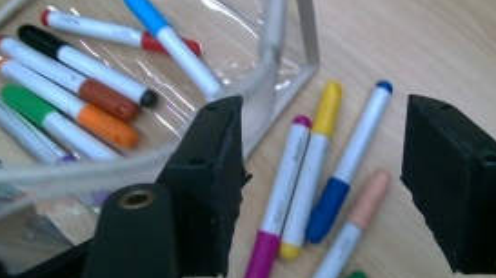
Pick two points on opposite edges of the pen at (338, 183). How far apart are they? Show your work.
Actual span ≈ 13.3 cm
Opposite edges: (310, 241), (389, 83)
Span in pixels = √((389 − 310)² + (241 − 83)²) = 177 px
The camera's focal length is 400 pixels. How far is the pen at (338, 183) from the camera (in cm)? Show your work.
Depth = focal length × actual span / span in pixels = 400 × 13.3 / 177 = 30.1 cm
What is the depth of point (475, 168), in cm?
7.1
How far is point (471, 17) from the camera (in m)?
0.35
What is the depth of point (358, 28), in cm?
34.5
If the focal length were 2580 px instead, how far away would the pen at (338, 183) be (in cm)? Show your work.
Depth = focal length × actual span / span in pixels = 2580 × 13.3 / 177 = 193.9 cm
